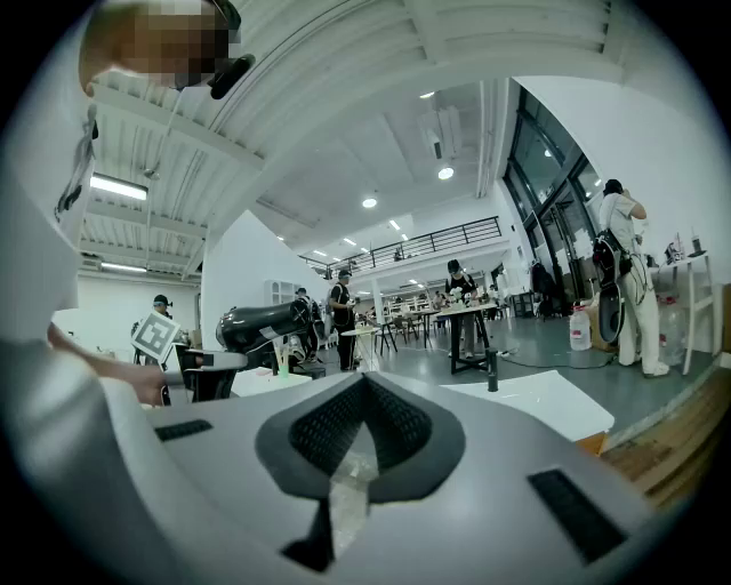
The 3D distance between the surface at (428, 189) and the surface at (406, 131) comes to 2.78 meters.
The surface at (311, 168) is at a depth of 5.08 meters.
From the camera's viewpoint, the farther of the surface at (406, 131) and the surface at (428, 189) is the surface at (428, 189).
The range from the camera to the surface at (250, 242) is 3.31 meters.
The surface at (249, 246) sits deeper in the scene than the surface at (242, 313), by 3.00 meters.
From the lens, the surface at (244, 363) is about 0.25 meters away.
